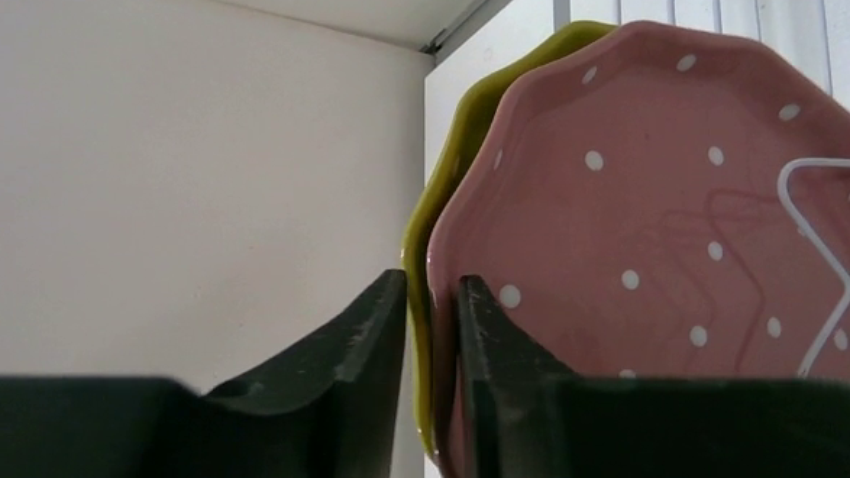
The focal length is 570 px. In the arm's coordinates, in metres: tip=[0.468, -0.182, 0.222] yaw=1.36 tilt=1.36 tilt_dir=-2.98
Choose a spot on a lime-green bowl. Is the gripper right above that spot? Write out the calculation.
Lime-green bowl: pixel (443, 173)
Spot straight below the gripper: (495, 288)
Gap right in the picture ≈ 0.001 m
Gap up in the picture ≈ 0.031 m
Picture right, in the arm's axes = (cos(yaw), sin(yaw)) = (cos(1.36), sin(1.36)) = (0.209, 0.978)
Picture up, in the arm's axes = (-sin(yaw), cos(yaw)) = (-0.978, 0.209)
Move = gap right × picture right + gap up × picture up = 0.001 × (0.209, 0.978) + 0.031 × (-0.978, 0.209) = (-0.030, 0.007) m
Target = tip + move = (0.468, -0.182) + (-0.030, 0.007) = (0.438, -0.175) m
Length of the move = √((-0.030)² + 0.007²) = 0.031 m
Lined up (within 0.02 m)? 0.031 ≥ 0.02, so no
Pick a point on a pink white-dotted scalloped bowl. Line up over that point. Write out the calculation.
Pink white-dotted scalloped bowl: pixel (675, 255)
Spot straight below the gripper: (495, 288)
Gap right in the picture ≈ 0.015 m
Gap up in the picture ≈ 0.013 m
Picture right, in the arm's axes = (cos(yaw), sin(yaw)) = (cos(1.36), sin(1.36)) = (0.209, 0.978)
Picture up, in the arm's axes = (-sin(yaw), cos(yaw)) = (-0.978, 0.209)
Move = gap right × picture right + gap up × picture up = 0.015 × (0.209, 0.978) + 0.013 × (-0.978, 0.209) = (-0.010, 0.017) m
Target = tip + move = (0.468, -0.182) + (-0.010, 0.017) = (0.458, -0.165) m
Length of the move = √((-0.010)² + 0.017²) = 0.01972 m
Lined up before moving (within 0.02 m)? 0.01972 < 0.02, so yes
